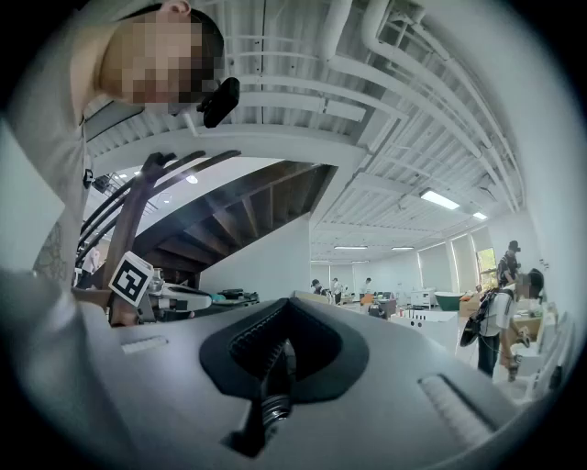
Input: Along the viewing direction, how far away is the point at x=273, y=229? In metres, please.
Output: 2.217
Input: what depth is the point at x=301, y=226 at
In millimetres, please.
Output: 2391
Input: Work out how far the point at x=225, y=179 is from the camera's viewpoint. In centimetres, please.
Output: 104.6
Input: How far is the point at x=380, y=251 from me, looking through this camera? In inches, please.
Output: 169.1
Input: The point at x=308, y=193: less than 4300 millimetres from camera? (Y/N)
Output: Y
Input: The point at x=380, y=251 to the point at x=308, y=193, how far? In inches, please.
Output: 150.4
